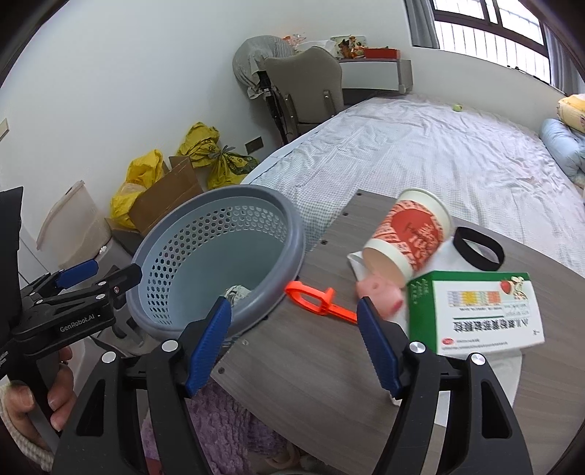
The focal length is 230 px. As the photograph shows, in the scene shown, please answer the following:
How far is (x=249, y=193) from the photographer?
0.35 metres

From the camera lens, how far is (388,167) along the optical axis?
512mm

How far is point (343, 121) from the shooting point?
816 millimetres

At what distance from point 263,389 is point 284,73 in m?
1.36

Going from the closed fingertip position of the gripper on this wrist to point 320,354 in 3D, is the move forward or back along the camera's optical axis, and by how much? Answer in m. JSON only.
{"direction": "forward", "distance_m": 0.051}

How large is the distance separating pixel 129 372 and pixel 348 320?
0.17m

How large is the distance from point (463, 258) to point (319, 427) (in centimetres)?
22.7

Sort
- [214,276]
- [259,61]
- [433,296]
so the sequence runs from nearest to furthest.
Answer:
1. [433,296]
2. [214,276]
3. [259,61]

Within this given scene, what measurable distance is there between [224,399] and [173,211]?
33.3 centimetres

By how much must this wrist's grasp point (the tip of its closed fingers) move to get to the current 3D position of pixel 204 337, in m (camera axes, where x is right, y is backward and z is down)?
(-0.037, 0.048, -0.001)

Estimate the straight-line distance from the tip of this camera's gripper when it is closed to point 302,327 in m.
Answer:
0.08

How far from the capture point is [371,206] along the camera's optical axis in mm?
293

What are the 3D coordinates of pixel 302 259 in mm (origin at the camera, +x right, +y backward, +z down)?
(10, -251, 12)

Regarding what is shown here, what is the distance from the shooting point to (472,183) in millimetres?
415

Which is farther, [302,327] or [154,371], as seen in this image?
[302,327]

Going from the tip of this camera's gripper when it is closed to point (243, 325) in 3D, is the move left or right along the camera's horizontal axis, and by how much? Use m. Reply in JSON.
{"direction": "left", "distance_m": 0.048}

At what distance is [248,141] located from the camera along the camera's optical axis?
4.933 ft

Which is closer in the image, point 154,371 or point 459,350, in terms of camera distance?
point 154,371

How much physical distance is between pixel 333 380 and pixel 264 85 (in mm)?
1539

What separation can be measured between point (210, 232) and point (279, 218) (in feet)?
0.52

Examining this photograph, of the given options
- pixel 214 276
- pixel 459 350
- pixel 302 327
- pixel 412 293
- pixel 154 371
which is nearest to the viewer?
pixel 154 371

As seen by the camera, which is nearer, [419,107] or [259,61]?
[419,107]

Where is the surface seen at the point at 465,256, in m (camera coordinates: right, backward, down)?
(0.193, -0.198, 0.008)

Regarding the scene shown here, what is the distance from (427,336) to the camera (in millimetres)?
142

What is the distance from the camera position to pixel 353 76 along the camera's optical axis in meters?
1.01

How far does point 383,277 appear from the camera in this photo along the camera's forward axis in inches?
7.28

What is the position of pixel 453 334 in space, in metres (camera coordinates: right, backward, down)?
(0.122, -0.131, 0.065)
